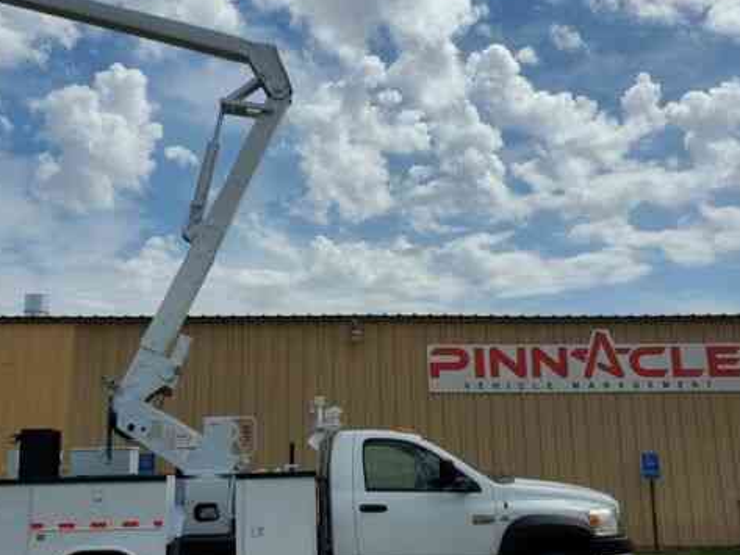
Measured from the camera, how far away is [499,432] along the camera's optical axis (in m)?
17.0

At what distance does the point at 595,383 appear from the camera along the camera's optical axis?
17275 millimetres

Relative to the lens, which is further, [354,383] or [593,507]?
[354,383]

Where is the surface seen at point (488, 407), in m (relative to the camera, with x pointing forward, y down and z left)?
(17.06, 2.44, -2.22)

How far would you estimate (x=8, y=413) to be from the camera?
1679 centimetres

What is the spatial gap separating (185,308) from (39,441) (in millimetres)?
2203

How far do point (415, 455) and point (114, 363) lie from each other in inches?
375

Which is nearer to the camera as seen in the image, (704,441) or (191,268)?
(191,268)

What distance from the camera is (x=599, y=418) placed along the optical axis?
17.1m

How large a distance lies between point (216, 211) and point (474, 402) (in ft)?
27.4

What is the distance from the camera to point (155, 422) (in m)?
9.59

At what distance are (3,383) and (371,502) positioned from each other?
35.3 ft

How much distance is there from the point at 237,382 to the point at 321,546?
27.2 feet

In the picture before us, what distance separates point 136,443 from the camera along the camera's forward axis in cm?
953

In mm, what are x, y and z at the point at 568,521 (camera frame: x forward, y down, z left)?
(8875, 2363, -1914)

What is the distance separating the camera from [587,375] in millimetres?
17292

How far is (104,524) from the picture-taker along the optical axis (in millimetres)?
8406

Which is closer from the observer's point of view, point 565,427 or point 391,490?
point 391,490

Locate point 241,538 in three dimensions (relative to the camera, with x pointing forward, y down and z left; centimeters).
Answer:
(865, 253, 125)

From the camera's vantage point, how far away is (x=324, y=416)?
32.0 ft

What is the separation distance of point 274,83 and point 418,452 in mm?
4631
